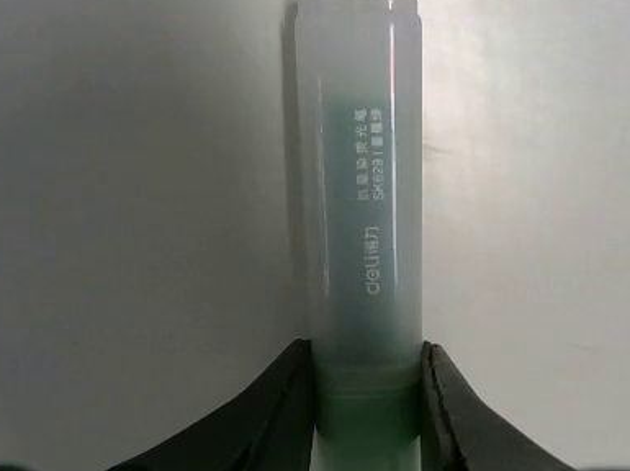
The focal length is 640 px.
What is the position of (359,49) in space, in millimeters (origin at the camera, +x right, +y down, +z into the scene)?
(8, -33, 117)

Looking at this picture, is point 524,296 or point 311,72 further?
point 524,296

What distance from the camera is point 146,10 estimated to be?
0.127 metres

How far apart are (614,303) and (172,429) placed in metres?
0.112

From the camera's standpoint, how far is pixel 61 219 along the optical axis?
0.137 m

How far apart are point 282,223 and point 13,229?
53mm

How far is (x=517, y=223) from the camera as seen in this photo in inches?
5.65

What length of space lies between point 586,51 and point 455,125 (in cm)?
3.2

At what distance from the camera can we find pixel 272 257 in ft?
0.468

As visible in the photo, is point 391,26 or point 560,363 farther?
point 560,363

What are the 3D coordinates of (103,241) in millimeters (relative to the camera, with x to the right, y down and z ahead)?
(-43, 1, 138)

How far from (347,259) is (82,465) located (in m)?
0.085

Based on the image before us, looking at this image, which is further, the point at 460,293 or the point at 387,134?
the point at 460,293

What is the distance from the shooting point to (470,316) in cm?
15.0

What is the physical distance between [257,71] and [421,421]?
0.077 metres

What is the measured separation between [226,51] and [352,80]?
28 millimetres

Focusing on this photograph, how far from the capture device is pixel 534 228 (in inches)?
5.68

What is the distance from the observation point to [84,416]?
5.95 inches

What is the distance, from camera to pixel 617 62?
134 millimetres

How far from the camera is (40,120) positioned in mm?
131

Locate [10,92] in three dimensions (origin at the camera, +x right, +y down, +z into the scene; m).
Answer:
(-0.056, -0.026, 0.129)
